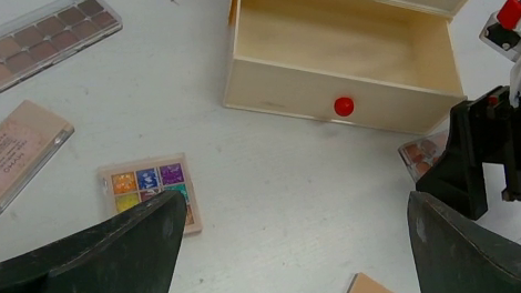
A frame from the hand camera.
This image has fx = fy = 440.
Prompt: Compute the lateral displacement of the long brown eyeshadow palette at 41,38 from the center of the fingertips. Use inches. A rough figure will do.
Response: 10 inches left

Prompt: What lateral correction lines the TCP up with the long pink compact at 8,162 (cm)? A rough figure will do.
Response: 23 centimetres left

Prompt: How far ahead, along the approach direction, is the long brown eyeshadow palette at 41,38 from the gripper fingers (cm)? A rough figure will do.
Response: ~25 centimetres

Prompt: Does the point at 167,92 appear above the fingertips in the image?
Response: yes

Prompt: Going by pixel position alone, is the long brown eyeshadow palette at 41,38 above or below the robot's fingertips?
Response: above

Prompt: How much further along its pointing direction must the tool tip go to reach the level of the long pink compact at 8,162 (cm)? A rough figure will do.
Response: ~12 centimetres

